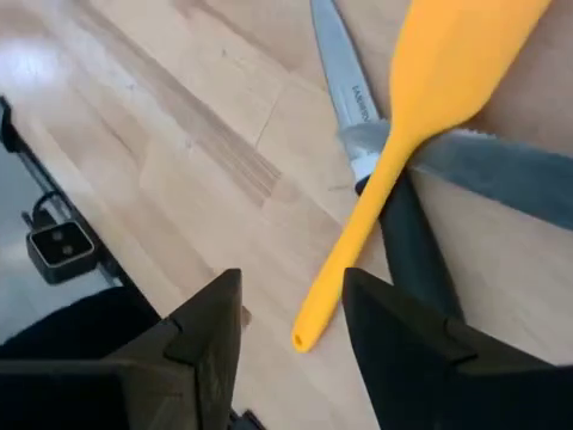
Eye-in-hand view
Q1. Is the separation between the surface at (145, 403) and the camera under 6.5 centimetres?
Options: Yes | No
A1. Yes

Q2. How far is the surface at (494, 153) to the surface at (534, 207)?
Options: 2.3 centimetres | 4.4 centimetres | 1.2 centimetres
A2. 2.3 centimetres

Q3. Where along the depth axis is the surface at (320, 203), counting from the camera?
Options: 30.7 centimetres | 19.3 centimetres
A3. 19.3 centimetres

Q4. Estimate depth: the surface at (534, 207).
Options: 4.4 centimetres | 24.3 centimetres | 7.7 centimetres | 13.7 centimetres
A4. 13.7 centimetres

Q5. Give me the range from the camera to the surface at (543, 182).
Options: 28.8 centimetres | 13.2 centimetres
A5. 13.2 centimetres

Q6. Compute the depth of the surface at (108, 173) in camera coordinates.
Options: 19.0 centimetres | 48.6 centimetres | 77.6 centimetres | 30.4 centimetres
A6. 30.4 centimetres

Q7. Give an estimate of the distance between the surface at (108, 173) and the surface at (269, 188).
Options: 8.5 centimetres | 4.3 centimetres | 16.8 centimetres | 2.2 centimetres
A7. 16.8 centimetres

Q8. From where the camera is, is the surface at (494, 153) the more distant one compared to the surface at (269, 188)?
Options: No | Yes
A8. No

